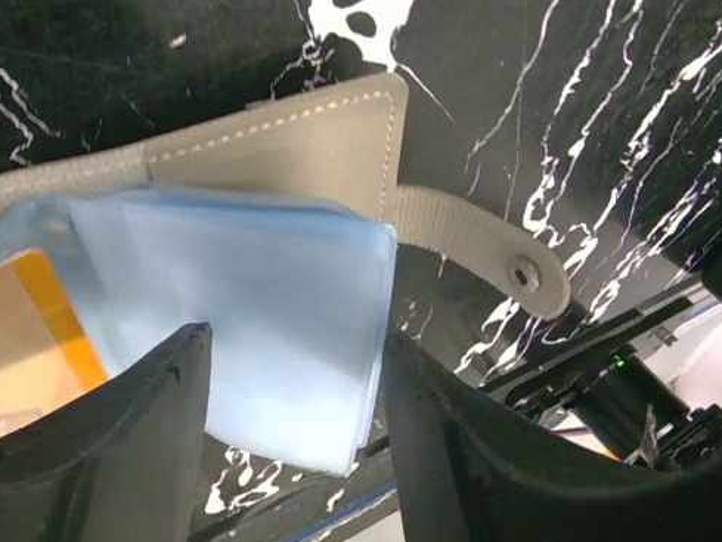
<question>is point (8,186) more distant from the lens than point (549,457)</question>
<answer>yep</answer>
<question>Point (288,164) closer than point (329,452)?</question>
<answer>yep</answer>
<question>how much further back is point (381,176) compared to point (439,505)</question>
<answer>3 in</answer>
